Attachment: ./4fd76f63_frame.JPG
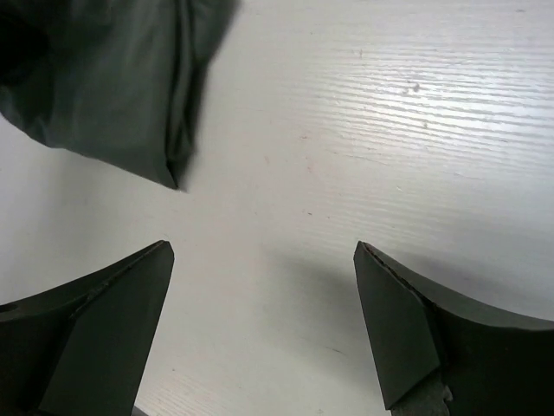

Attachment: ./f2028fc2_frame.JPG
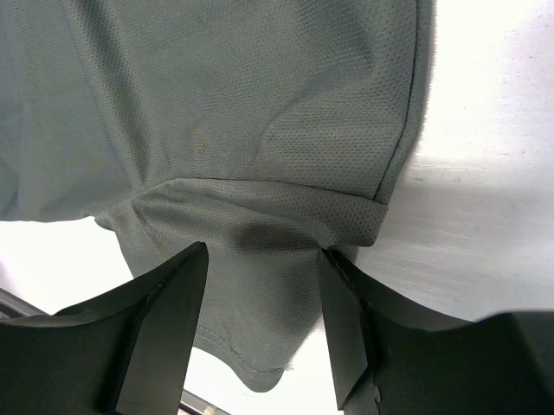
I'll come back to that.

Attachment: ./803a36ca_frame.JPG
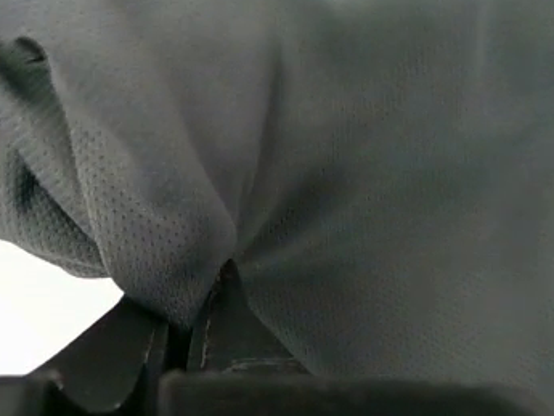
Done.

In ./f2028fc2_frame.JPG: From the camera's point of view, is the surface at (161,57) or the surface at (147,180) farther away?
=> The surface at (147,180) is further.
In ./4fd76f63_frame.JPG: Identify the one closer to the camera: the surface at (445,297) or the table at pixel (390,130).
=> the surface at (445,297)
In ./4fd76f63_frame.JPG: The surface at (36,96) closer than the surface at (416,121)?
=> no
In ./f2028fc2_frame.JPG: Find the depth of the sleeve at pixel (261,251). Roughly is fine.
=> It's about 16 cm away.
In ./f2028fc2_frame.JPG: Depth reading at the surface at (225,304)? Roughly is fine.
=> I'd say 20 cm.
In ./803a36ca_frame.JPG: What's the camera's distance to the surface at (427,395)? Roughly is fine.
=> 3 cm or so.
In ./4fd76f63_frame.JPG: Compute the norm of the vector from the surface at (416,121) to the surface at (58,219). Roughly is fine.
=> I'd say 40 cm.
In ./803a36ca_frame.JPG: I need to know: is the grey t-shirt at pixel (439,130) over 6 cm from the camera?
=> yes
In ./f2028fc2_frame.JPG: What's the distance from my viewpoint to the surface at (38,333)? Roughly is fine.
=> It's 4 cm away.
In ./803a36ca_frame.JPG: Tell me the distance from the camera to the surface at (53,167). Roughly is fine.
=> The depth is 11 cm.
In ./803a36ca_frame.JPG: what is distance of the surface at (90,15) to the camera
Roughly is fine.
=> The camera is 12 cm from the surface at (90,15).
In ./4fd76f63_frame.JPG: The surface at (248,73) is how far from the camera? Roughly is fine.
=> Looks like 25 cm.
